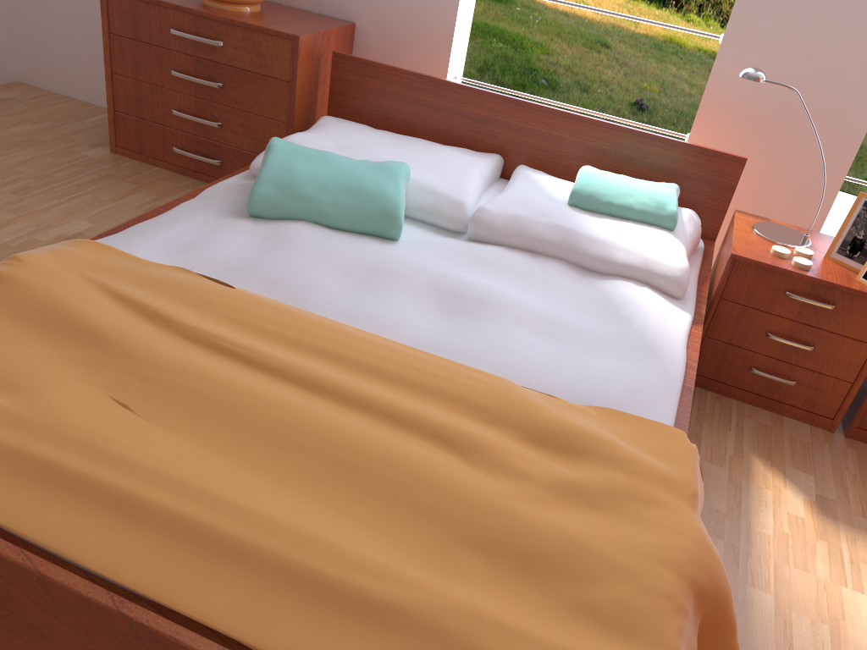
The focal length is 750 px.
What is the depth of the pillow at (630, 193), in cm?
224.6
